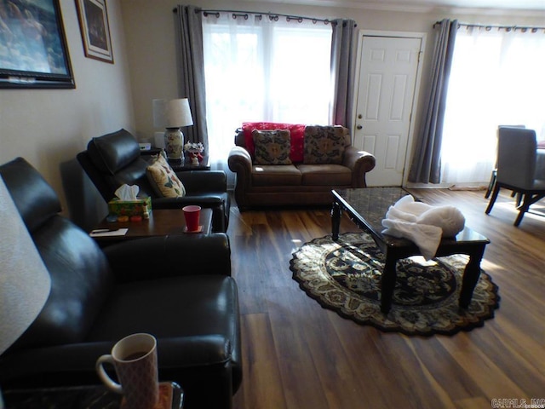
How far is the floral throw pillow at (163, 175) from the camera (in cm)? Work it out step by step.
Endpoints: (156, 156), (184, 196)
True size ≈ 35.6 cm
Size in pixels = √((184 - 156)² + (196 - 156)²) = 49 px
Focal length ≈ 320 px
Distance = focal length · true size / size in pixels = 320 · 35.6 / 49 = 232.5 cm
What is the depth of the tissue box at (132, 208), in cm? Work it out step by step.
Endpoints: (108, 208), (151, 207)
True size ≈ 25.2 cm
Size in pixels = √((151 - 108)² + (208 - 207)²) = 43 px
Distance = focal length · true size / size in pixels = 320 · 25.2 / 43 = 187.5 cm
